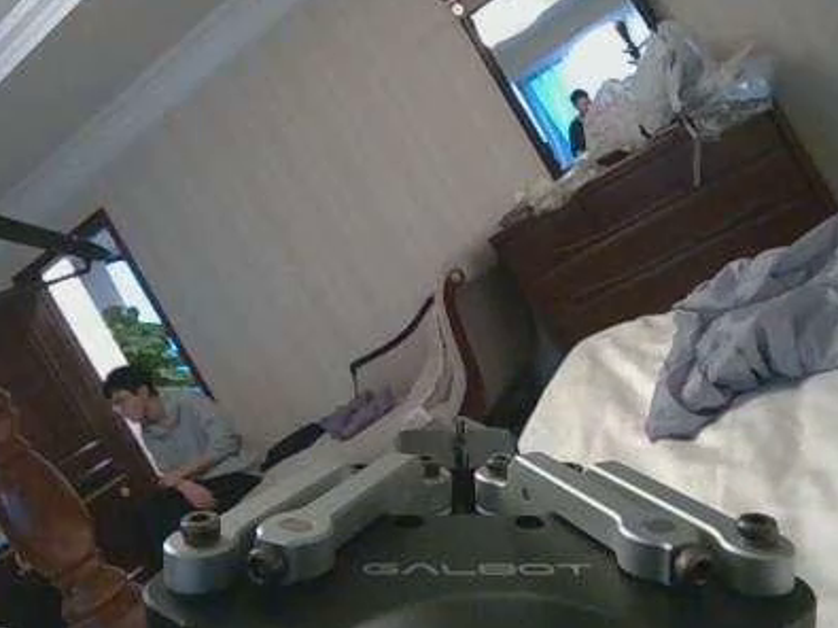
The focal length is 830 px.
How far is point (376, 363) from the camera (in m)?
4.205
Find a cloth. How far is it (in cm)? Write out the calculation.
Position in the image: (194, 431)
Endpoints: (155, 464), (222, 416)
Span in pixels = √((222 - 155)² + (464 - 416)²) = 82 px
Actual span ≈ 37.5 cm
Depth = focal length · actual span / span in pixels = 830 · 37.5 / 82 = 379.6 cm
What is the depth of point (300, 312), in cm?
441.6
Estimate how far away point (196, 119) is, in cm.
439.1
